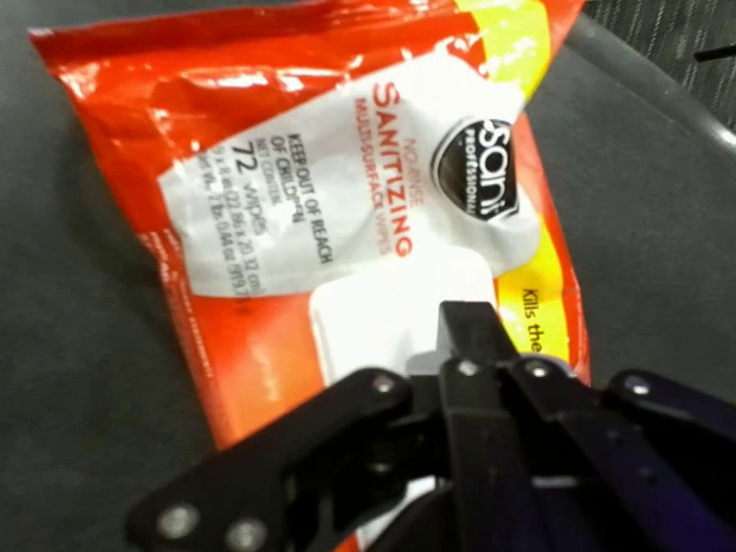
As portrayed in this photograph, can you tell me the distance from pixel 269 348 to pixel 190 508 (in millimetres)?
93

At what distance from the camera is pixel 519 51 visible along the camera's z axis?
17.2 centimetres

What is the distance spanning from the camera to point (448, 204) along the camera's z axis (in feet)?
0.590

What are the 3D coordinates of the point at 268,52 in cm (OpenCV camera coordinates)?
(-2.8, -6.3, 16.6)

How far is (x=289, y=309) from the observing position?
0.578ft

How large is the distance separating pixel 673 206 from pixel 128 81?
0.228 metres

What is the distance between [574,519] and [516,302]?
0.124 m

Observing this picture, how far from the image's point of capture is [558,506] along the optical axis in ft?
0.294

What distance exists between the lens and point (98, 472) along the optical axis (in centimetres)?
21.4

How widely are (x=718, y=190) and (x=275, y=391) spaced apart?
0.222m

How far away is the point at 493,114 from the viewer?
17.0 centimetres

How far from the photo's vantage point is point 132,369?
0.689ft

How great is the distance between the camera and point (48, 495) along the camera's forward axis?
0.690ft

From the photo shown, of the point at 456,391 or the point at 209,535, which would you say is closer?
the point at 209,535

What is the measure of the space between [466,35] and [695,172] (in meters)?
0.153

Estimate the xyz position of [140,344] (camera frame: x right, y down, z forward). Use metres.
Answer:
(-0.081, 0.024, 0.209)

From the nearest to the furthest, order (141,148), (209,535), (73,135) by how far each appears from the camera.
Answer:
(209,535) < (141,148) < (73,135)

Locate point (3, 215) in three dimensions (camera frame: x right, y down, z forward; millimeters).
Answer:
(-117, -19, 190)

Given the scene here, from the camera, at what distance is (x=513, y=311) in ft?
0.680

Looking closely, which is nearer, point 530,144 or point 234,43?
point 234,43

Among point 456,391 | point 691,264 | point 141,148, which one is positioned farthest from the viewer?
point 691,264

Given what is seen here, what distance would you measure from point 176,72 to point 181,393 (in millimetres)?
114
